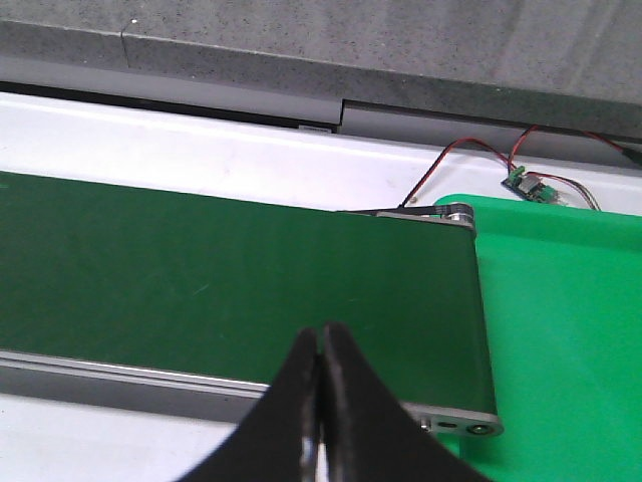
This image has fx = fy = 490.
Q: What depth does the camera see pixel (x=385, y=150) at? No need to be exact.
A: 55 centimetres
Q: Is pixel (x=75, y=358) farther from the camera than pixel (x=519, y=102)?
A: No
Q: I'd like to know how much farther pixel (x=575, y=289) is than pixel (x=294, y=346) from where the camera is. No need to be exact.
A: 34 centimetres
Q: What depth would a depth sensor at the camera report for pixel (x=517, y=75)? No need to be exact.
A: 50 centimetres
